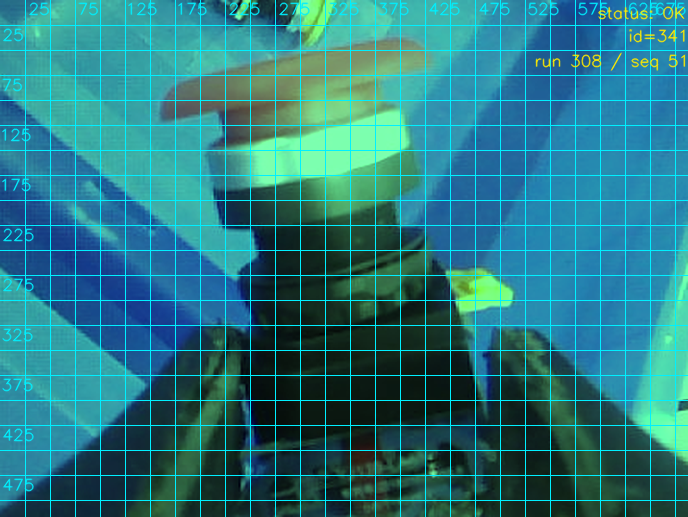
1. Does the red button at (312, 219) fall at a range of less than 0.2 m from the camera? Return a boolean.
True
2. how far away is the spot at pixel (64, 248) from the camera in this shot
It's about 0.227 m away.
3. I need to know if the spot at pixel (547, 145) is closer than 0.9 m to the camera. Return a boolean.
True
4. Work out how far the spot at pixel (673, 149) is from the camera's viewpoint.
Around 0.361 m.
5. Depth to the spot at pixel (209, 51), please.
I'd say 0.426 m.
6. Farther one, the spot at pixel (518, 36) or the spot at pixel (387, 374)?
That would be the spot at pixel (518, 36).
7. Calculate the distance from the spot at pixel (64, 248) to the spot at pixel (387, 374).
Looks like 0.144 m.
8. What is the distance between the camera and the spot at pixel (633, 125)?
About 0.422 m.
